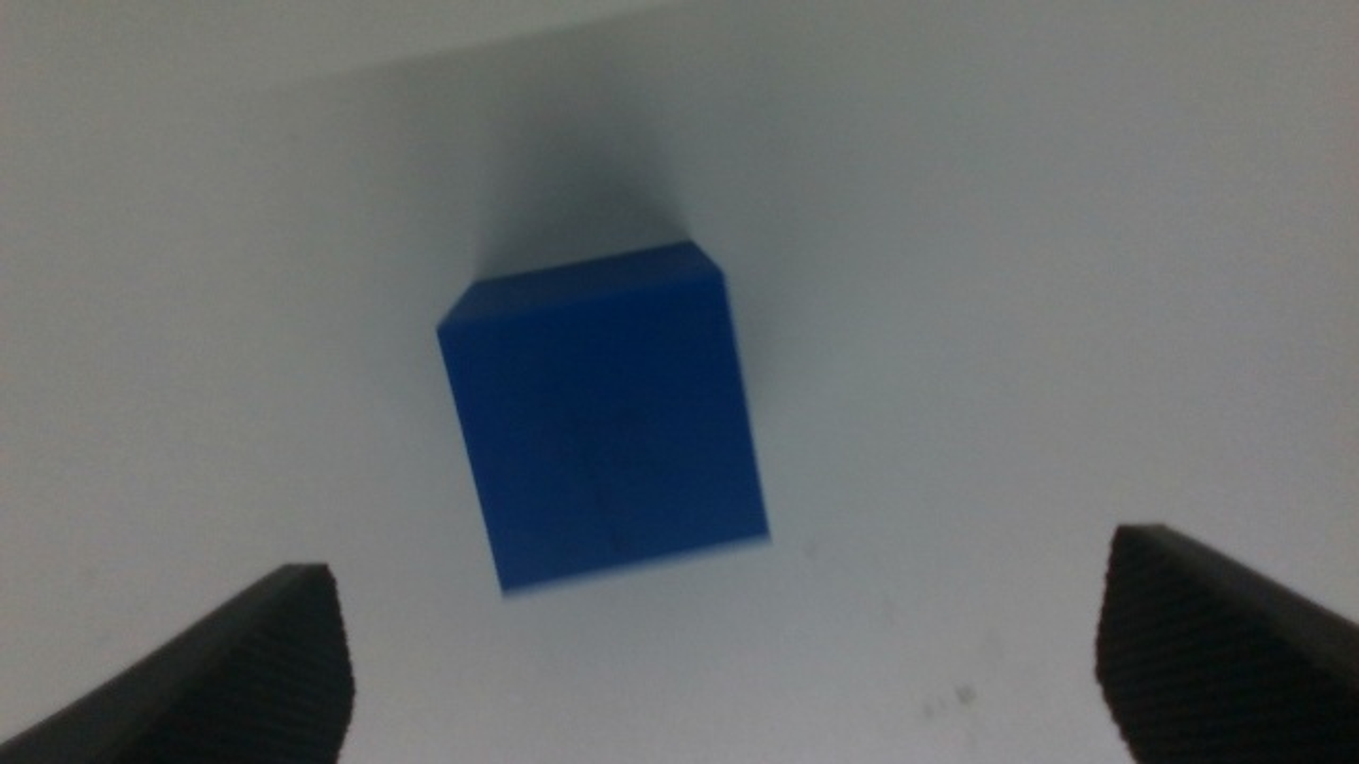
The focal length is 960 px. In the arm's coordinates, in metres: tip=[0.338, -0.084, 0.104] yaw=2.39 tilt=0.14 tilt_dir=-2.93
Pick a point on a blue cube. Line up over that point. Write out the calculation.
Blue cube: at (587, 346)
Spot straight below the gripper: (683, 470)
Gap right in the picture ≈ -0.015 m
Gap up in the picture ≈ 0.024 m
Picture right, in the arm's axes = (cos(yaw), sin(yaw)) = (cos(2.39), sin(2.39)) = (-0.731, 0.683)
Picture up, in the arm's axes = (-sin(yaw), cos(yaw)) = (-0.683, -0.731)
Move = gap right × picture right + gap up × picture up = -0.015 × (-0.731, 0.683) + 0.024 × (-0.683, -0.731) = (-0.005, -0.028) m
Target = tip + move = (0.338, -0.084) + (-0.005, -0.028) = (0.333, -0.112) m
Length of the move = √((-0.005)² + (-0.028)²) = 0.028 m
Lined up before the move (within 0.02 m)? 0.028 ≥ 0.02, so no
